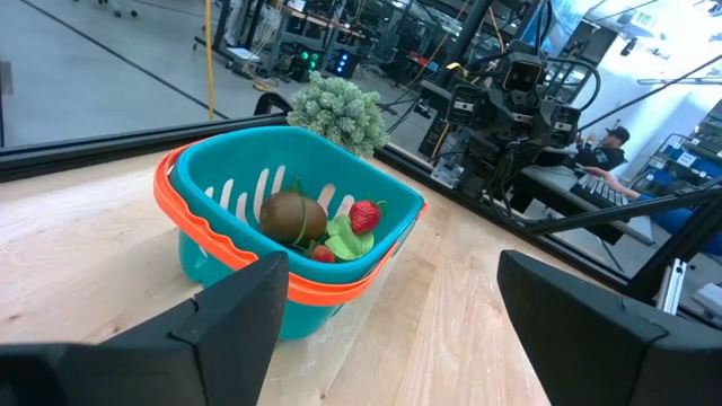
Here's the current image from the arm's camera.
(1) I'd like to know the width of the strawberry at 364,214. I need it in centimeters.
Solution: 3.1 centimeters
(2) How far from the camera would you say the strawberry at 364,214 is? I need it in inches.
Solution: 14.2 inches
